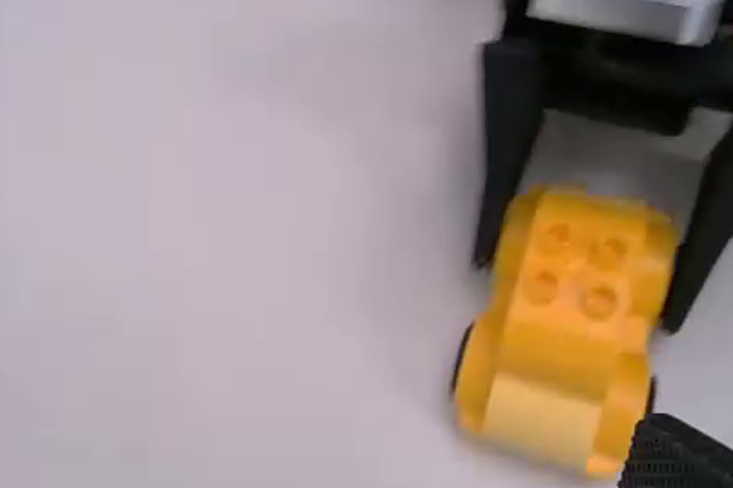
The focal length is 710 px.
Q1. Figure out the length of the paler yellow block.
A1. ~3.4 in.

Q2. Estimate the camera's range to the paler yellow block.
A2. ~8.6 in.

